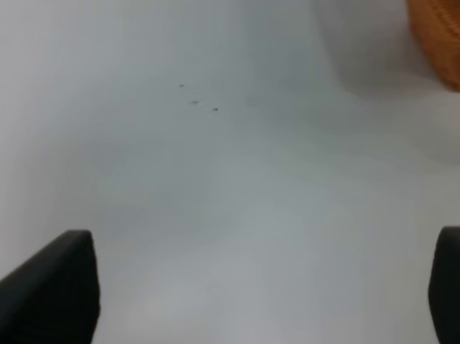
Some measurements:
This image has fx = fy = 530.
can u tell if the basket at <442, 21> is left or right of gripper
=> right
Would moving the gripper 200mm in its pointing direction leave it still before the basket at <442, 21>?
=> Yes
